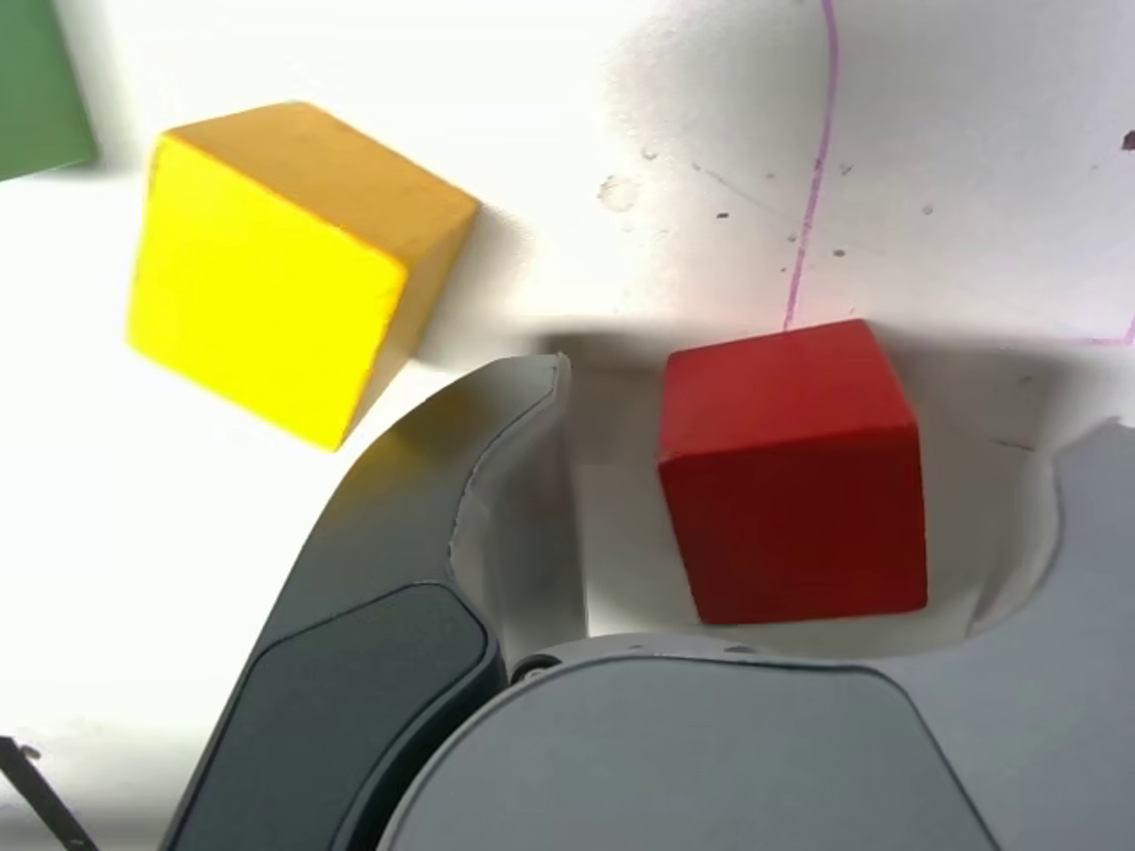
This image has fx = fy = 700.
(1) If a gradient fades the image to black at its top edge, which of the red cube near (790, 468) or the yellow cube near (302, 247) would be dimmed more?
Solution: the yellow cube
(2) If a robot mixed up left and right and fetched what it thought was the left one of the red cube near (790, 468) and the green cube near (45, 128) in this image, which would it bring, the red cube near (790, 468) or the green cube near (45, 128)?
Solution: the red cube
(3) Sweeping a sheet leftward across the whole view, which ends up covered first: the red cube near (790, 468) or the yellow cube near (302, 247)?
Solution: the red cube
(4) Mirror this picture across its vertical midline: is the green cube near (45, 128) now right or left of centre?
Solution: right
(5) If the image is read out row by row starting from the top, is the red cube near (790, 468) reached after the yellow cube near (302, 247)?
Solution: yes
(6) Suppose the planner mirrors the frame horizontally. Which side, left or right, holds the yellow cube near (302, 247)?
Solution: right
